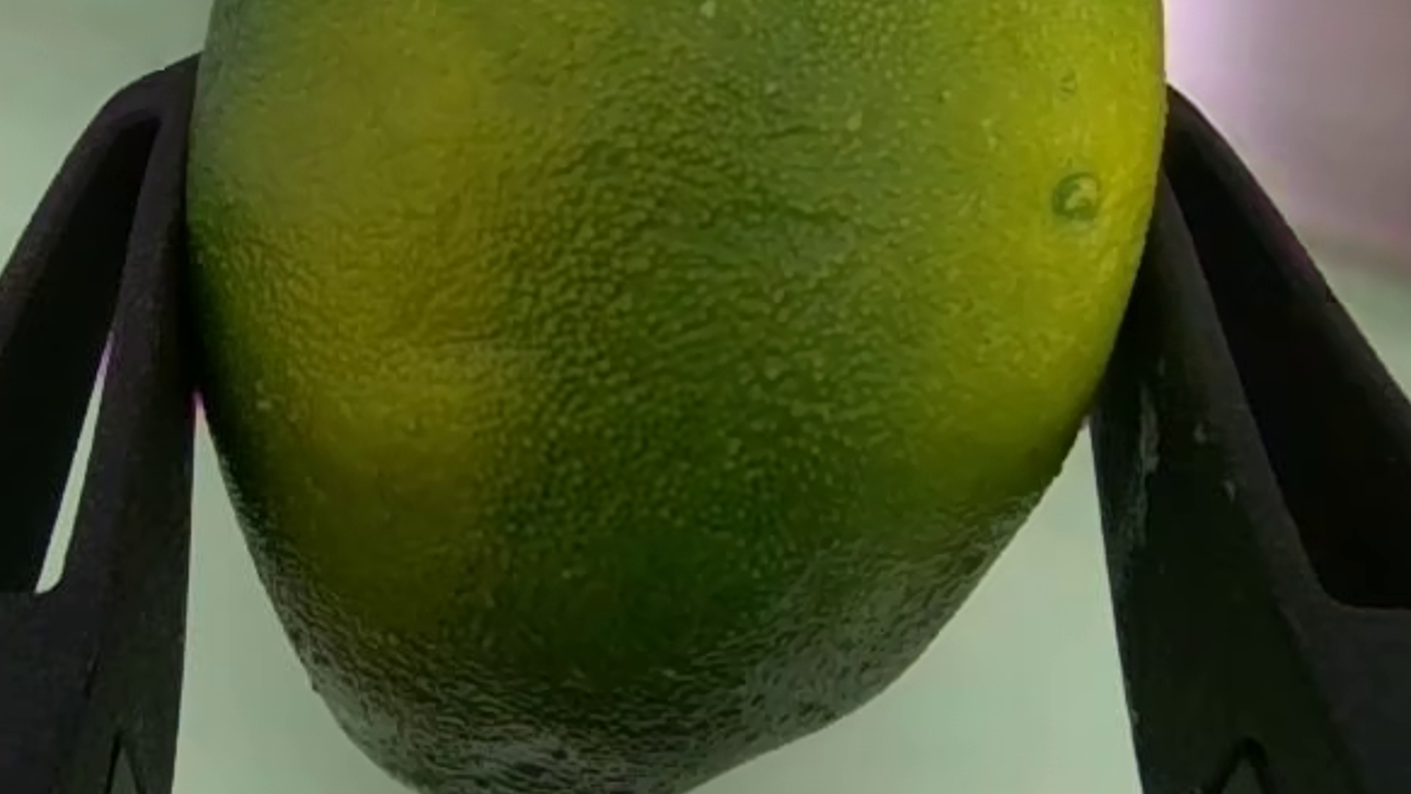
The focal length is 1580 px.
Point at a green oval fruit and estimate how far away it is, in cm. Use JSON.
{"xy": [683, 73], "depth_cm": 8.4}
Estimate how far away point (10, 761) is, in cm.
7.3
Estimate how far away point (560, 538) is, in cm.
8.9
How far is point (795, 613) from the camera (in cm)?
9.2
